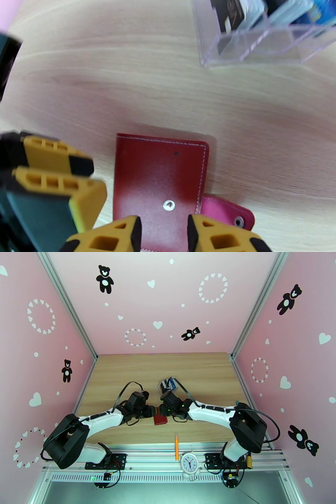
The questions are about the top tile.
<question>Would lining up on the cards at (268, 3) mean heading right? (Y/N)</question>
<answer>Y.</answer>
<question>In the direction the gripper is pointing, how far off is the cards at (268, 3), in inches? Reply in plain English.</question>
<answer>Only counting the approach direction, the cards at (268, 3) is forward of the fingertip plane by 2.0 inches.</answer>
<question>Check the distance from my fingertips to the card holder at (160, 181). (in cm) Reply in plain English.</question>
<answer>Straight-line range from the fingertips to the card holder at (160, 181): 5.6 centimetres.</answer>
